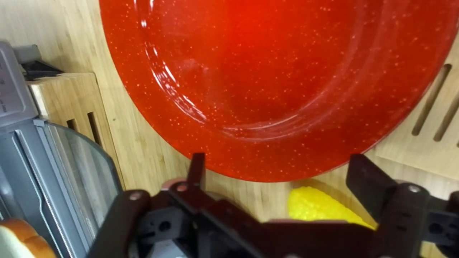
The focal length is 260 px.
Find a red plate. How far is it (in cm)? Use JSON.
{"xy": [273, 83], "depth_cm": 21.0}
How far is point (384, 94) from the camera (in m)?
0.164
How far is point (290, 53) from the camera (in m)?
0.195
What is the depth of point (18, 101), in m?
0.252
